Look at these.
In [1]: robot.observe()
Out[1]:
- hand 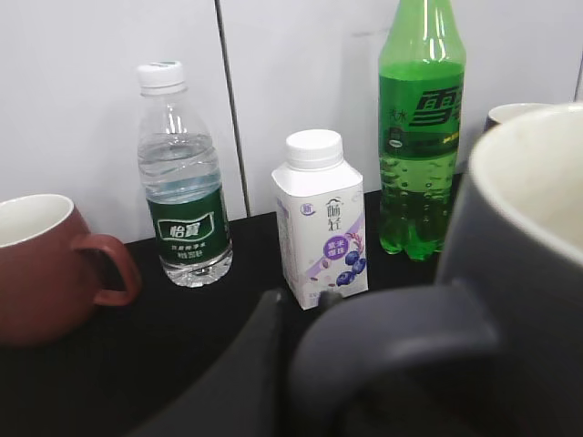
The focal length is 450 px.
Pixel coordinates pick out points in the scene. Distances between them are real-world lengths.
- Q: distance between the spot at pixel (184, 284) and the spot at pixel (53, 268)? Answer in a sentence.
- The spot at pixel (184, 284) and the spot at pixel (53, 268) are 9.5 centimeters apart.
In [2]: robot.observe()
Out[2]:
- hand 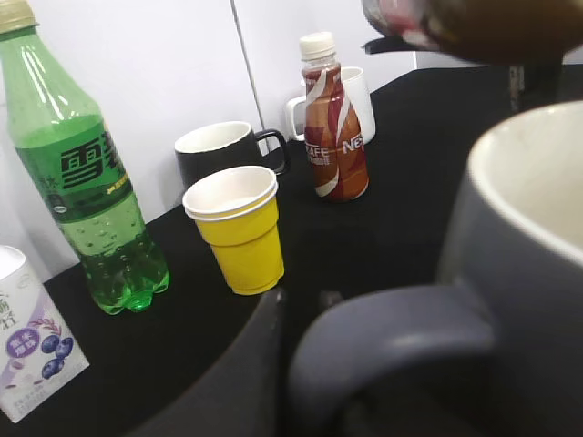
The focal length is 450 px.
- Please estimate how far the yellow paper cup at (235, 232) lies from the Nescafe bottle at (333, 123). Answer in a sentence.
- From the yellow paper cup at (235, 232) to the Nescafe bottle at (333, 123) it is 15.9 centimeters.
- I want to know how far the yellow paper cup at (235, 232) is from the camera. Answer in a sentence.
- The photo places the yellow paper cup at (235, 232) at a depth of 31.4 centimeters.
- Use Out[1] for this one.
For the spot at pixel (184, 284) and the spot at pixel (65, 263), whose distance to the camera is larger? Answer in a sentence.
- Looking at the spot at pixel (184, 284) and the spot at pixel (65, 263), the one further back is the spot at pixel (184, 284).
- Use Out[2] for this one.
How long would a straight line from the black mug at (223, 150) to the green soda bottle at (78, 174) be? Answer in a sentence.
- The actual distance between the black mug at (223, 150) and the green soda bottle at (78, 174) is close to 15.0 centimeters.
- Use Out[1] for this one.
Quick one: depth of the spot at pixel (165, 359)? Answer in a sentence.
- From the lens, the spot at pixel (165, 359) is about 28.7 centimeters away.
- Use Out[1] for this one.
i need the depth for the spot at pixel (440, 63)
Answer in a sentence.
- Looking through the camera, the spot at pixel (440, 63) is about 29.7 centimeters away.
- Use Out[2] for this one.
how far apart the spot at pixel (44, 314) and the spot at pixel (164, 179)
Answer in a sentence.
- As the crow flies, the spot at pixel (44, 314) to the spot at pixel (164, 179) is 24.3 centimeters.
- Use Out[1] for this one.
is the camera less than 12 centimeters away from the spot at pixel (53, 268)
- nope
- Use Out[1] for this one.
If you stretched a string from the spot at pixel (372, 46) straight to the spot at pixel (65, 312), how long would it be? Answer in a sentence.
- The spot at pixel (372, 46) and the spot at pixel (65, 312) are 33.3 centimeters apart.
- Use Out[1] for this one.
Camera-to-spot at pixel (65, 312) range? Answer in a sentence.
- From where the picture was taken, the spot at pixel (65, 312) is about 30.6 centimeters away.
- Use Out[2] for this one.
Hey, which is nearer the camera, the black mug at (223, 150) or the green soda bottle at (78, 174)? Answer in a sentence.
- Comparing the black mug at (223, 150) with the green soda bottle at (78, 174), the nearer to the camera is the green soda bottle.
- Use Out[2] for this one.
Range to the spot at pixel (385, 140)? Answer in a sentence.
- In camera coordinates, the spot at pixel (385, 140) has a depth of 55.8 centimeters.
